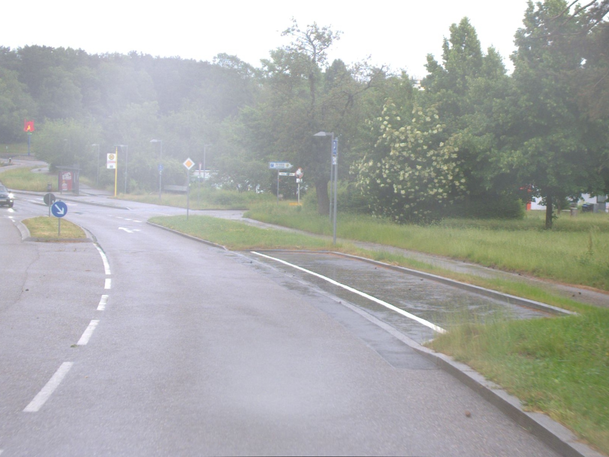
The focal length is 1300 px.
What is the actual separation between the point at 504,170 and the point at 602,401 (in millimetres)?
40487

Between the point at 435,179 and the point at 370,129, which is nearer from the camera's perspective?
the point at 435,179

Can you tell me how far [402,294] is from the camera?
21615 mm

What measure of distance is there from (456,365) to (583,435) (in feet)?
12.3

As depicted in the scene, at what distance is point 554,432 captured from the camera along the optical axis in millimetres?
8283

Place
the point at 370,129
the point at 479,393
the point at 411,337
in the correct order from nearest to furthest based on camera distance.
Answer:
the point at 479,393 < the point at 411,337 < the point at 370,129

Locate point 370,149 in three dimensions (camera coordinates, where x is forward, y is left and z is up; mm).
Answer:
(50765, -2562, 3052)

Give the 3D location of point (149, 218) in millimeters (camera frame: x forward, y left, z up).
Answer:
(66306, 7906, 493)

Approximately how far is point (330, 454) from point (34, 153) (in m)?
39.4

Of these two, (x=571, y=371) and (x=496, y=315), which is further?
(x=496, y=315)

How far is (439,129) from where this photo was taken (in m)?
49.8

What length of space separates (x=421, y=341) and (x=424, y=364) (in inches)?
71.1

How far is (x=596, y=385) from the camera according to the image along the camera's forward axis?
10.1m

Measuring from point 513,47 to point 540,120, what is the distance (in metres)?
12.0

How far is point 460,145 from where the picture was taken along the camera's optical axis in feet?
161

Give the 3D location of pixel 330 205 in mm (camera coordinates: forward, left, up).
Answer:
(63535, -1245, 1109)

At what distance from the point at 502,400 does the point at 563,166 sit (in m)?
39.4

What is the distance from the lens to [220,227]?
5139 centimetres

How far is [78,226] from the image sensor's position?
53443 mm

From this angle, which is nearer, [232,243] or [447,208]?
[232,243]

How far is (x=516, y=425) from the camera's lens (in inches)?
351

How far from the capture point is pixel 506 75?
59.7 meters

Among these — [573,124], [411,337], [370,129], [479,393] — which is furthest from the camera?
[370,129]
